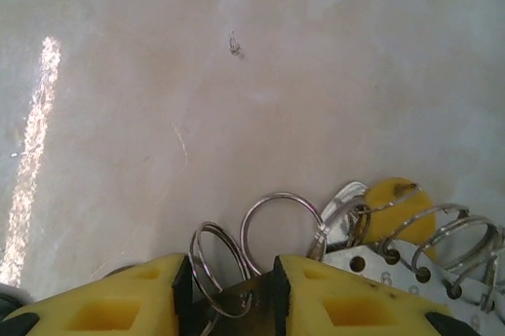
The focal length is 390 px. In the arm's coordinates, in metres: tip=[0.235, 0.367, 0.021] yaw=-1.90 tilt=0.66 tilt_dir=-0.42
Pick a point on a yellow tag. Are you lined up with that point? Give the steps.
Yellow tag: at (402, 205)
Spot straight below the gripper: (230, 268)
Gap right in the image ≈ 0.048 m
Gap up in the image ≈ 0.016 m
Image right, in the arm's axes = (cos(yaw), sin(yaw)) = (cos(-1.90), sin(-1.90)) = (-0.323, -0.946)
Image up, in the arm's axes = (-sin(yaw), cos(yaw)) = (0.946, -0.323)
Move = gap right × image right + gap up × image up = 0.048 × (-0.323, -0.946) + 0.016 × (0.946, -0.323) = (0.000, -0.051) m
Goal = tip + move = (0.235, 0.367) + (0.000, -0.051) = (0.235, 0.316) m
Distance to move = √(0.000² + (-0.051)²) = 0.051 m
Lined up (within 0.02 m)? 0.051 ≥ 0.02, so no
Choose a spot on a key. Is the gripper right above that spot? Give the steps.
Key: at (340, 208)
Spot straight below the gripper: (230, 268)
Gap right in the image ≈ 0.031 m
Gap up in the image ≈ 0.015 m
Image right, in the arm's axes = (cos(yaw), sin(yaw)) = (cos(-1.90), sin(-1.90)) = (-0.323, -0.946)
Image up, in the arm's axes = (-sin(yaw), cos(yaw)) = (0.946, -0.323)
Move = gap right × image right + gap up × image up = 0.031 × (-0.323, -0.946) + 0.015 × (0.946, -0.323) = (0.004, -0.034) m
Goal = tip + move = (0.235, 0.367) + (0.004, -0.034) = (0.239, 0.333) m
Distance to move = √(0.004² + (-0.034)²) = 0.034 m
Lined up (within 0.02 m)? 0.034 ≥ 0.02, so no
